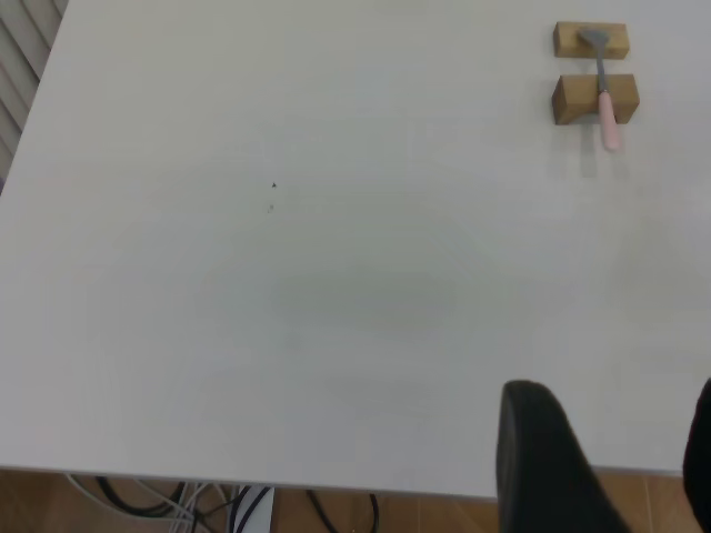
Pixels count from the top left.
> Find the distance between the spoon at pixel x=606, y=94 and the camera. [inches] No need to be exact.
Depth: 21 in.
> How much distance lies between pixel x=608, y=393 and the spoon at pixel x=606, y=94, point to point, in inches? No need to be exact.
Straight line: 9 in.
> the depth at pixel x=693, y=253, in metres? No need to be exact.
Its depth is about 0.53 m.
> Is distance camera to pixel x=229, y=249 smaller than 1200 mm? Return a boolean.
true
